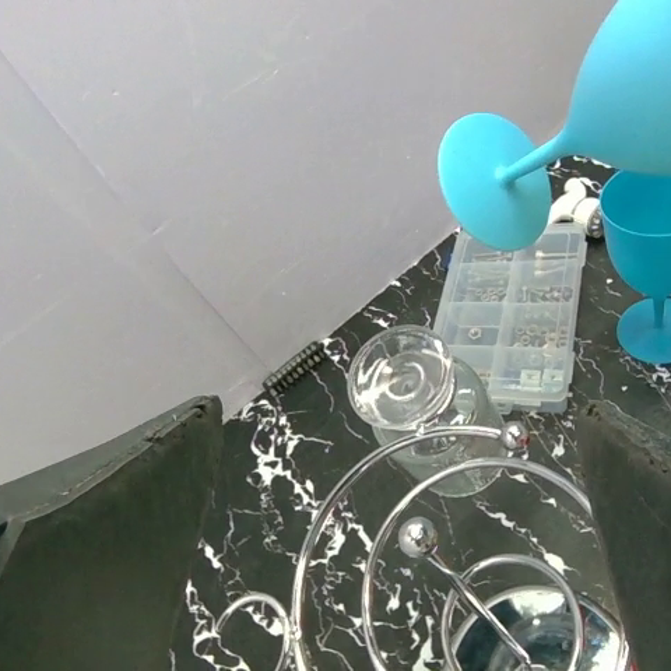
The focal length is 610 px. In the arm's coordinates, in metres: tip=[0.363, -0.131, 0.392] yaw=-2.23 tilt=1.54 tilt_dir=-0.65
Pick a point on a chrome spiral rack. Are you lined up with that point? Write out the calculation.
Chrome spiral rack: pixel (559, 636)
Where the gripper would land if lowered straight down: (566, 670)
Error right in the image ≈ -0.001 m
Error up in the image ≈ 0.023 m
Image right, in the arm's axes = (cos(yaw), sin(yaw)) = (cos(-2.23), sin(-2.23)) = (-0.612, -0.790)
Image up, in the arm's axes = (-sin(yaw), cos(yaw)) = (0.790, -0.612)
Move = error right × image right + error up × image up = -0.001 × (-0.612, -0.790) + 0.023 × (0.790, -0.612) = (0.019, -0.013) m
Target = tip + move = (0.363, -0.131) + (0.019, -0.013) = (0.382, -0.144) m
Distance to move = √(0.019² + (-0.013)²) = 0.023 m
Lined up (within 0.02 m)? 0.023 ≥ 0.02, so no
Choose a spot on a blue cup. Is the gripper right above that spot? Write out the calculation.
Blue cup: pixel (659, 208)
Where the gripper would land if lowered straight down: (566, 670)
Error right in the image ≈ 0.135 m
Error up in the image ≈ 0.298 m
Image right, in the arm's axes = (cos(yaw), sin(yaw)) = (cos(-2.23), sin(-2.23)) = (-0.612, -0.790)
Image up, in the arm's axes = (-sin(yaw), cos(yaw)) = (0.790, -0.612)
Move = error right × image right + error up × image up = 0.135 × (-0.612, -0.790) + 0.298 × (0.790, -0.612) = (0.153, -0.289) m
Target = tip + move = (0.363, -0.131) + (0.153, -0.289) = (0.516, -0.420) m
Distance to move = √(0.153² + (-0.289)²) = 0.327 m
Lined up (within 0.02 m)? 0.327 ≥ 0.02, so no
